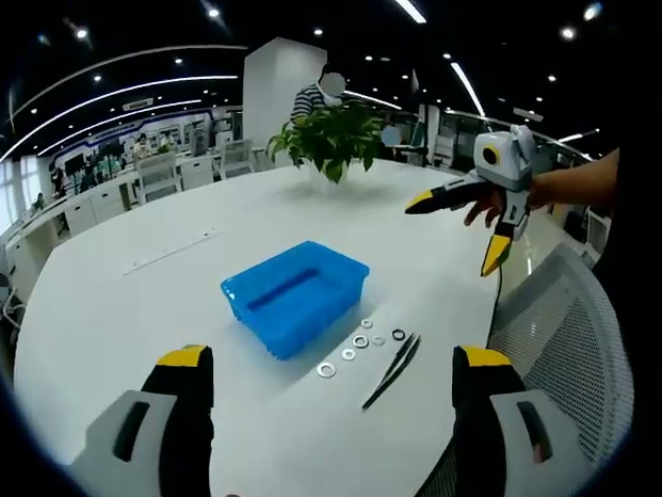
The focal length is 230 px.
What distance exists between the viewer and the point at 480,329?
261 mm

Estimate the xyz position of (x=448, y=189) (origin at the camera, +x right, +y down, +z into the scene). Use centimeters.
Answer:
(16.9, -8.5, 28.6)

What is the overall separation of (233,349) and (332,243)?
298 millimetres

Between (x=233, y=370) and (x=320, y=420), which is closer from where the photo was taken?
(x=320, y=420)

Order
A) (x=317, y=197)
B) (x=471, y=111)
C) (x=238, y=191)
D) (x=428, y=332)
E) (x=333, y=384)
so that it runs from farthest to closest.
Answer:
(x=471, y=111), (x=238, y=191), (x=317, y=197), (x=428, y=332), (x=333, y=384)

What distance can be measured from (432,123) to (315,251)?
6111 mm

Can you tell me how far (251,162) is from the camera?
108.38 inches

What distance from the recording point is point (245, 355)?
0.23 m

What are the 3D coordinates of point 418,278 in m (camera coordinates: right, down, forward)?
(0.153, 0.053, 0.371)

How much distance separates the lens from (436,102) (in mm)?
4303

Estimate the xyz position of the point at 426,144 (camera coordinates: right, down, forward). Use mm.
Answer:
(863, -936, 1745)

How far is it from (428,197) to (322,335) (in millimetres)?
236

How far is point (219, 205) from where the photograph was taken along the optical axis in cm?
69.4

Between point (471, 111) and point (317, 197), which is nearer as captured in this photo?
point (317, 197)

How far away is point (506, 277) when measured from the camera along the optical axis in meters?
0.35

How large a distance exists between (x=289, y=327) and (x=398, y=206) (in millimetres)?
596

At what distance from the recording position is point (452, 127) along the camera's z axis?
4.62 metres

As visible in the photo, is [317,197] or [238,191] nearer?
[317,197]

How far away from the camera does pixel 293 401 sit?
0.610ft

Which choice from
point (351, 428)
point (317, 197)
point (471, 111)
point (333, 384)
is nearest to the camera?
point (351, 428)

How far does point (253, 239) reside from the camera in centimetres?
48.0

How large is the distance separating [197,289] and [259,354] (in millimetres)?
174

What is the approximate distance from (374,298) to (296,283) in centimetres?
12.3
